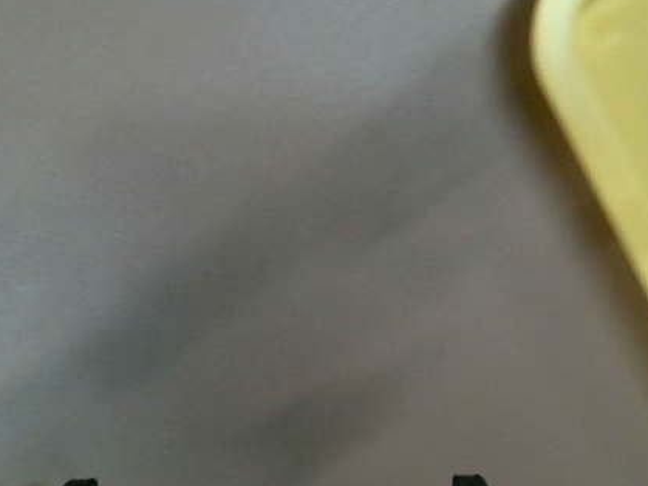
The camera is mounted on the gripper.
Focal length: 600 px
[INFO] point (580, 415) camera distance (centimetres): 27.1
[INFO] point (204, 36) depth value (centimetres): 22.8
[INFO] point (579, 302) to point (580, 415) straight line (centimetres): 5.6
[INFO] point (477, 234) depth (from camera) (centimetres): 24.9
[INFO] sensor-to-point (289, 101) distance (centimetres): 23.4
